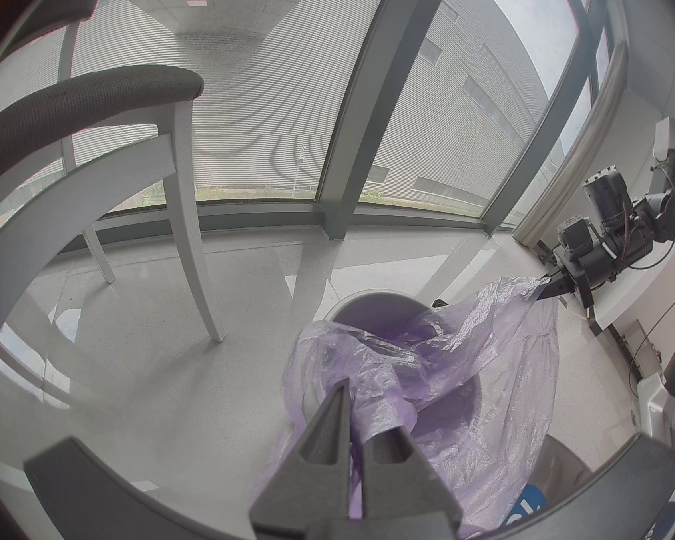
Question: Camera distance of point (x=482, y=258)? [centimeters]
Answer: 105.9 cm

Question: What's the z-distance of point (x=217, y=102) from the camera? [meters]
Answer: 0.417 m

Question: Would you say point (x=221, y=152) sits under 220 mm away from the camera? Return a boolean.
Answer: False

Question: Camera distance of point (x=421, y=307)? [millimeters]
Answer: 297 mm

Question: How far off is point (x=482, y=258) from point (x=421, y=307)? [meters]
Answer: 1.064 m

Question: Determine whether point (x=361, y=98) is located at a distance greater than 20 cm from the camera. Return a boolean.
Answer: True

